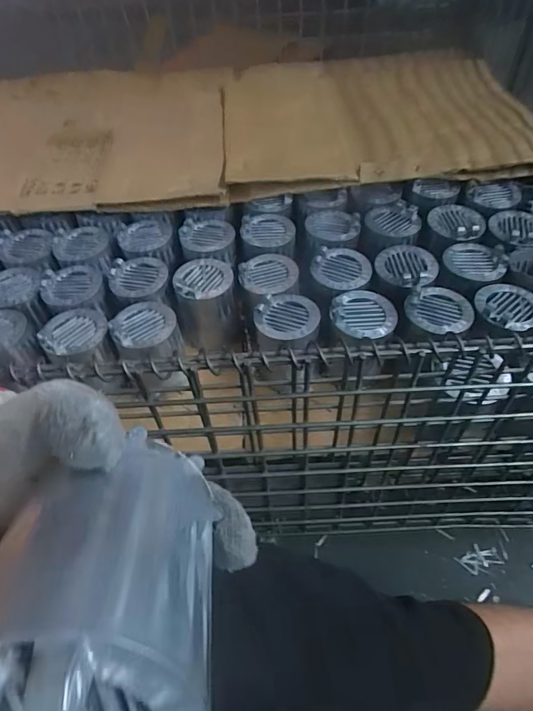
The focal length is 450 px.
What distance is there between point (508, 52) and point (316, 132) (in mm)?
589

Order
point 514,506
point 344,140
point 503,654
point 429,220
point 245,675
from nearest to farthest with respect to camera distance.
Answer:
point 245,675
point 503,654
point 514,506
point 429,220
point 344,140

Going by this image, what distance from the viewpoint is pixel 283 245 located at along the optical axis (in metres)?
0.672

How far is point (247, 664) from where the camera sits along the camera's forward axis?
37.7cm

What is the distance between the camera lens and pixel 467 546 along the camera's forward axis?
722mm

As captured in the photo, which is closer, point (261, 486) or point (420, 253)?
point (261, 486)

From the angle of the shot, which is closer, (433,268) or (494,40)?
(433,268)

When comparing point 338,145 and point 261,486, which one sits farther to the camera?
point 338,145

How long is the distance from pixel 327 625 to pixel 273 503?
0.710ft

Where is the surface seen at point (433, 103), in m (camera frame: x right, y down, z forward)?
(0.283, -0.427, 0.761)

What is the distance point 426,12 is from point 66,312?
957 millimetres

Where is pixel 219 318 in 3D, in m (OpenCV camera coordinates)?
(-0.069, -0.054, 0.656)

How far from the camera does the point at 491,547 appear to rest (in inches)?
28.28

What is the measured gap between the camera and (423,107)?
0.760 m

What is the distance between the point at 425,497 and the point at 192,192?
22.20 inches

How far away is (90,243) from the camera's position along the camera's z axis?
70.9 centimetres

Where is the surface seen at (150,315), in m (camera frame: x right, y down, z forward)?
(-0.158, -0.055, 0.610)

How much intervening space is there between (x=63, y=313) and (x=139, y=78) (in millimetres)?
716

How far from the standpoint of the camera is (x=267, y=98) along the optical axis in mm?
826

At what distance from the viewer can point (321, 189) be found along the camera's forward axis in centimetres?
72.1

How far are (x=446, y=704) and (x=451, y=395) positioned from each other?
29.9 centimetres

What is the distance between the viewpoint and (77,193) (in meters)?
0.753

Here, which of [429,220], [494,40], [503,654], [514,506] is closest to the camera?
[503,654]
